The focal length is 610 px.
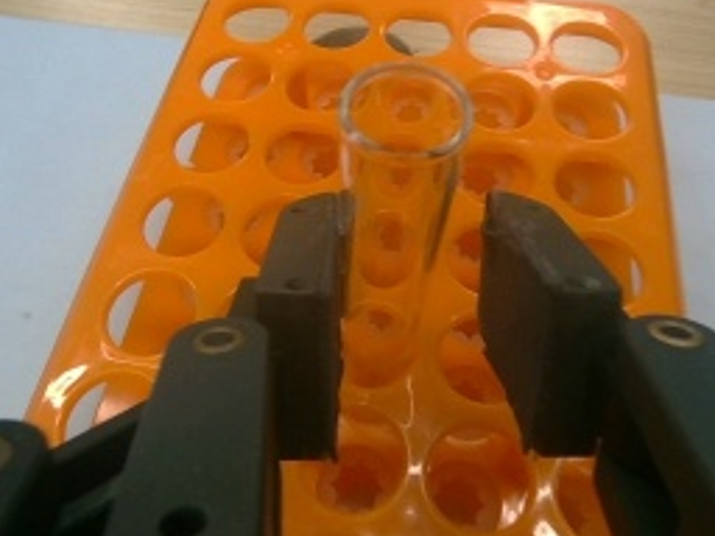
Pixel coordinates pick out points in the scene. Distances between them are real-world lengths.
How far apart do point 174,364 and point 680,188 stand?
0.602 ft

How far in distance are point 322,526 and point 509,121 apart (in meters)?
0.102

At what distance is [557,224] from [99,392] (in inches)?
3.54

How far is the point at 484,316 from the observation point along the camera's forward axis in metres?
0.098

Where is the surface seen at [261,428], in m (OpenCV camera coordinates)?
(-0.009, 0.016, 0.059)

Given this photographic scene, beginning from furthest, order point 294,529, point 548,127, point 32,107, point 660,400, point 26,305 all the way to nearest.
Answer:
point 32,107 > point 26,305 > point 548,127 > point 294,529 > point 660,400

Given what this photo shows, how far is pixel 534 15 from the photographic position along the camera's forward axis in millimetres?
166

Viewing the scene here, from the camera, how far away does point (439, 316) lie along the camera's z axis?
12.1 cm

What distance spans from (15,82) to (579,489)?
0.231 metres

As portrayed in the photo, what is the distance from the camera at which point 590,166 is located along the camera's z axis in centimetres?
13.9

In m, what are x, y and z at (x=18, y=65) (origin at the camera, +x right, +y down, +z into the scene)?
(-0.128, -0.077, 0.229)

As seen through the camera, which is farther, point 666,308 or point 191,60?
point 191,60

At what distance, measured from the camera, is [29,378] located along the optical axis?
17.0 cm

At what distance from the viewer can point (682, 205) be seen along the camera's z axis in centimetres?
19.3

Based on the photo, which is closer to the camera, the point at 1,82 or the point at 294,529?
the point at 294,529

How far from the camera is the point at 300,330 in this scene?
0.246 feet

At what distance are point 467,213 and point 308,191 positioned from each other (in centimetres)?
3.6

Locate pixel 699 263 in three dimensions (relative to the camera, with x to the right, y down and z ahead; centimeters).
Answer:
(10.4, -0.1, 18.2)

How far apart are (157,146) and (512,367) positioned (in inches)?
4.01

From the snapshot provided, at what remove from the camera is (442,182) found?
0.084 meters

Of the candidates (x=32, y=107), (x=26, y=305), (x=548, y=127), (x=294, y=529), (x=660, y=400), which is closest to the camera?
(x=660, y=400)

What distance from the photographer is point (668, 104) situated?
21.4 centimetres

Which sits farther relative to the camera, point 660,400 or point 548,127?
point 548,127
